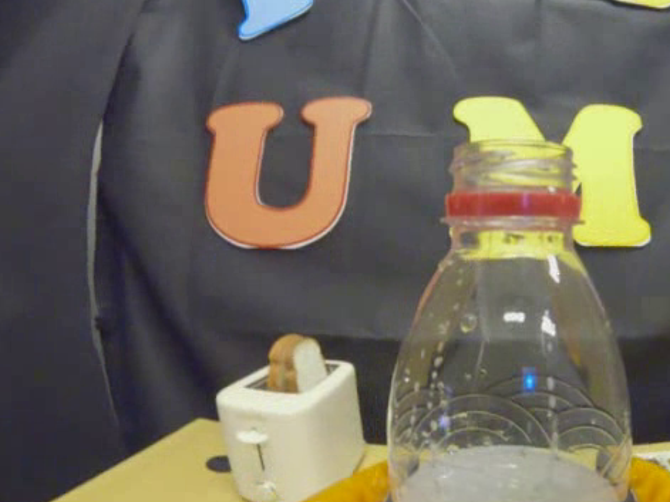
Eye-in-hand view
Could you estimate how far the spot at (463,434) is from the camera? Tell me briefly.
Along the camera's viewing axis, the spot at (463,434) is 8.7 centimetres out.
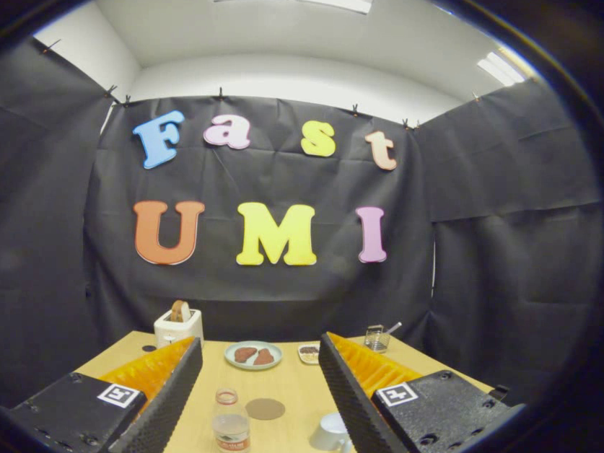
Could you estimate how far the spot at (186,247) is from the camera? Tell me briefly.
Along the camera's viewing axis, the spot at (186,247) is 88.7 centimetres out.
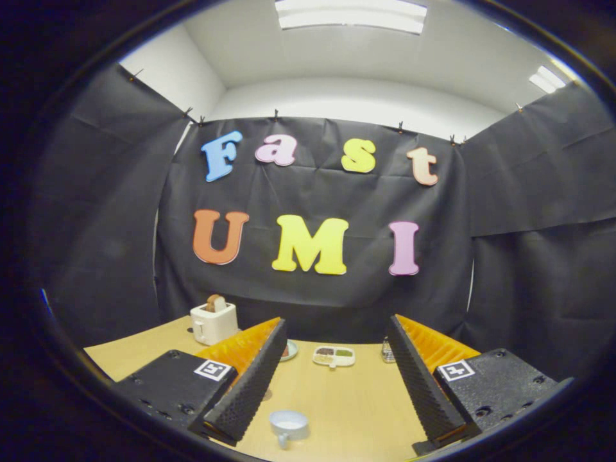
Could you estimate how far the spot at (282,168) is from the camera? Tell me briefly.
Along the camera's viewing axis, the spot at (282,168) is 108.5 centimetres out.
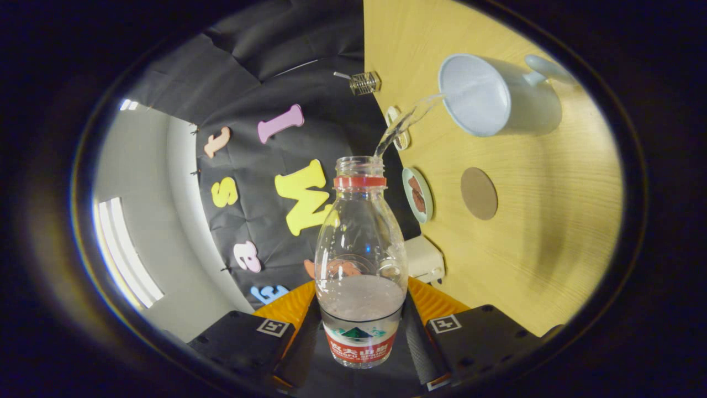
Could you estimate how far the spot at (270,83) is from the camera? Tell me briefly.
Along the camera's viewing axis, the spot at (270,83) is 78.1 centimetres out.
